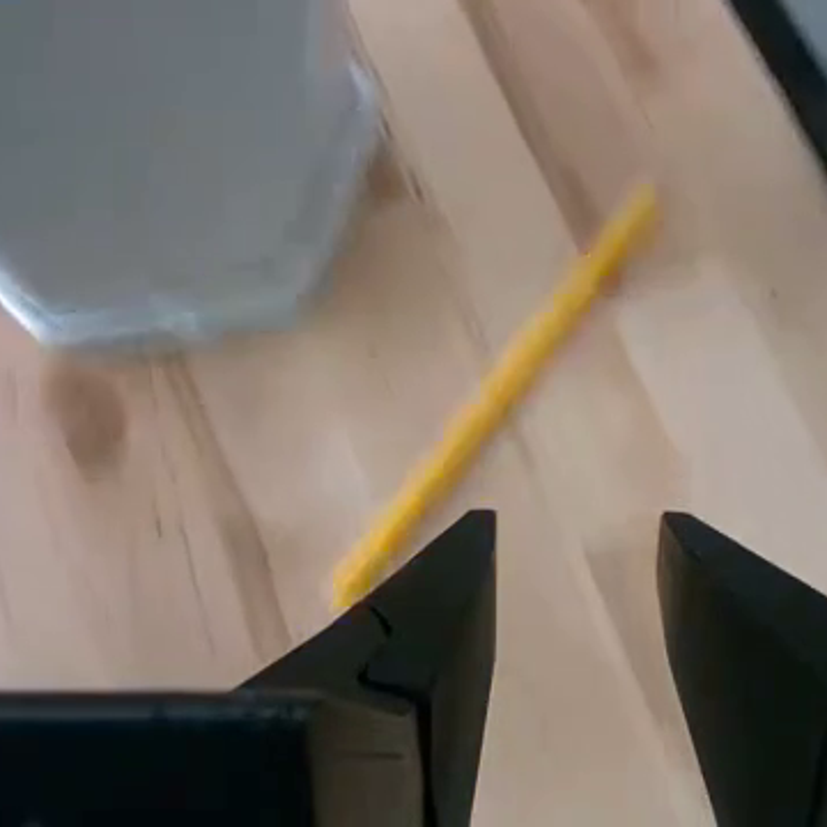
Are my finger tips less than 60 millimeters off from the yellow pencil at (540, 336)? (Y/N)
N.

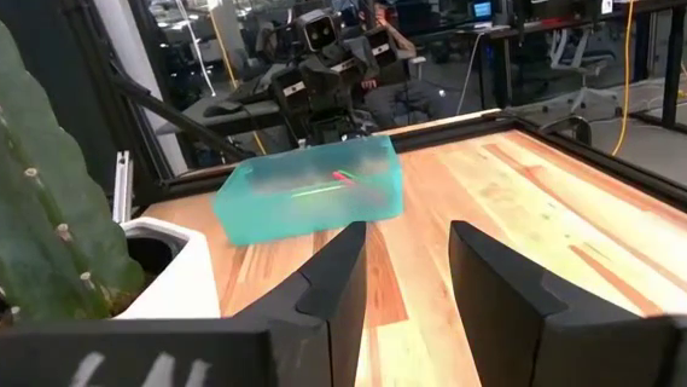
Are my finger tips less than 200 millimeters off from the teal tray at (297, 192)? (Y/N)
N.

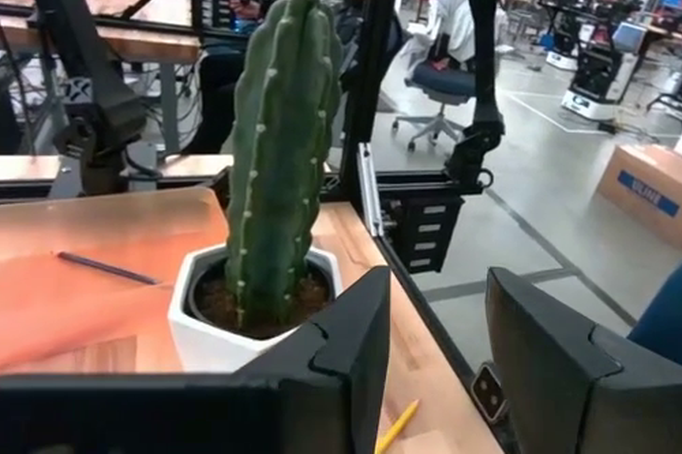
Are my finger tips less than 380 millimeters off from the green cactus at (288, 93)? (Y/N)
Y.

